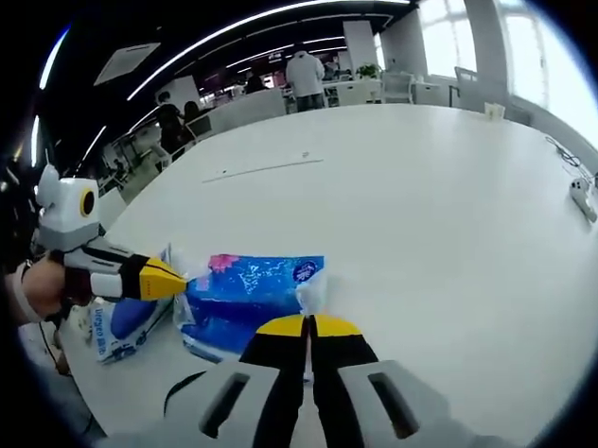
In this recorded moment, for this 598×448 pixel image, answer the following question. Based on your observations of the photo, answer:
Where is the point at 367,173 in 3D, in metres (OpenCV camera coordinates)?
(0.107, -0.080, 0.294)

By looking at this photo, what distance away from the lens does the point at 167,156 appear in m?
2.33

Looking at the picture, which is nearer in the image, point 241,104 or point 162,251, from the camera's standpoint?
point 162,251

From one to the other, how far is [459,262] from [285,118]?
2.766 feet

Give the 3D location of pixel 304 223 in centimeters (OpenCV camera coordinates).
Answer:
(0.6, -0.1, 23.9)

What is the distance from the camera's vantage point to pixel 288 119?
75.0cm

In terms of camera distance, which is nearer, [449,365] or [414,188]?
[449,365]

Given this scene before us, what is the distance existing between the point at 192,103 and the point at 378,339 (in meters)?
3.17

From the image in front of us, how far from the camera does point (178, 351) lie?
5.57 inches

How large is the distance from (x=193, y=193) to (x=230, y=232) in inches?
8.80

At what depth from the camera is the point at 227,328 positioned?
0.452 feet

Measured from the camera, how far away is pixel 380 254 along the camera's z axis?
0.18m

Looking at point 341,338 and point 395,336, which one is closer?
point 341,338

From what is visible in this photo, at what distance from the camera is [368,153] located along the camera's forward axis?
34.7 centimetres

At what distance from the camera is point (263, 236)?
0.783 ft

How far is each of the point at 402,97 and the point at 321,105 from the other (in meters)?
1.20

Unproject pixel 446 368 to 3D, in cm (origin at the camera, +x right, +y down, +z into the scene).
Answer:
(10.5, 10.4, 8.4)

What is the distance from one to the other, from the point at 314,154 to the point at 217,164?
0.959ft

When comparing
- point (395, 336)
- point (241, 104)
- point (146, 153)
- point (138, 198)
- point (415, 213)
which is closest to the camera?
point (395, 336)

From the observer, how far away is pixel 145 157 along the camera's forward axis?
370.0 centimetres

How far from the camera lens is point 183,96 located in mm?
3816

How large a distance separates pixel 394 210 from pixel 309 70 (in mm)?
2552

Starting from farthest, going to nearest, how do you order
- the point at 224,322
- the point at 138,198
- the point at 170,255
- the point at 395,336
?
the point at 138,198 > the point at 170,255 > the point at 224,322 > the point at 395,336
